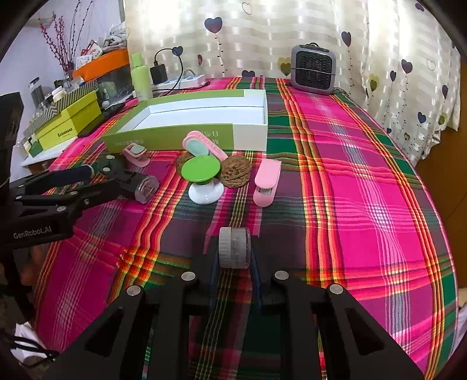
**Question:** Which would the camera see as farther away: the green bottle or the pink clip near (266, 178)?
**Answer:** green bottle

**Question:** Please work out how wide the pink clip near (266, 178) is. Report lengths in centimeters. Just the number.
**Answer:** 1.8

